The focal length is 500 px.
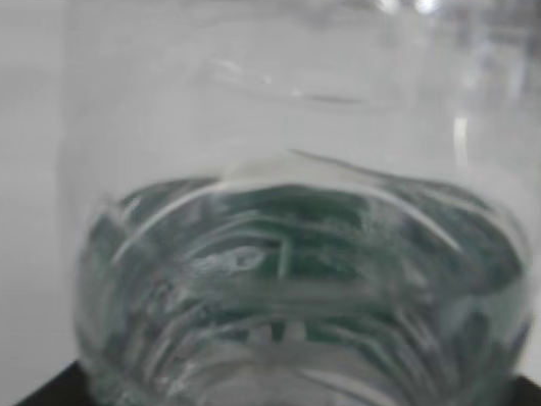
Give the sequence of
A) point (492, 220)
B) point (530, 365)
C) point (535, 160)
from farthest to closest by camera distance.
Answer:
1. point (535, 160)
2. point (492, 220)
3. point (530, 365)

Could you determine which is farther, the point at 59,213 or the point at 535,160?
the point at 535,160

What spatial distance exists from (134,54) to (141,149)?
0.466ft

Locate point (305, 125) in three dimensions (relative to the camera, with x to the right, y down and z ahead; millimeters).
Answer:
(23, -50, 326)

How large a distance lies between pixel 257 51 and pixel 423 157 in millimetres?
182

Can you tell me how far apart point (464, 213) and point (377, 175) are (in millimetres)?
50

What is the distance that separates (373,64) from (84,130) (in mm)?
241

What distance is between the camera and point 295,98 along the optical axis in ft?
1.174

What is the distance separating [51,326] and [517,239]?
208 mm

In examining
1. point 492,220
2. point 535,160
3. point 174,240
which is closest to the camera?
point 174,240

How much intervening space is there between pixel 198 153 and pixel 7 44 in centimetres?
26.0

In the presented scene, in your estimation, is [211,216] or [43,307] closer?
[43,307]

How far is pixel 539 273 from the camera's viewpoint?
0.229m

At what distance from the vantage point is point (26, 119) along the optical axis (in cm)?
32.2

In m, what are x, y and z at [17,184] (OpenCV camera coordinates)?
(-0.131, -0.010, 0.263)

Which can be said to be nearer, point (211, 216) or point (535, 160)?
point (211, 216)

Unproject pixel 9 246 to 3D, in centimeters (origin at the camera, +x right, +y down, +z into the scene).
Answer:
(-11.5, 1.9, 22.4)

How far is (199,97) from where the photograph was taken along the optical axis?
13.75 inches

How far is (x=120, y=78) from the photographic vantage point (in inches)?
14.51

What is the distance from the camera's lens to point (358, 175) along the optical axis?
0.278 meters

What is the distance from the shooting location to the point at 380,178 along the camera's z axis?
0.278 metres

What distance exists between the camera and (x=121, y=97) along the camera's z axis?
34.4 centimetres

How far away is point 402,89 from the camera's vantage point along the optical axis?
0.385 metres
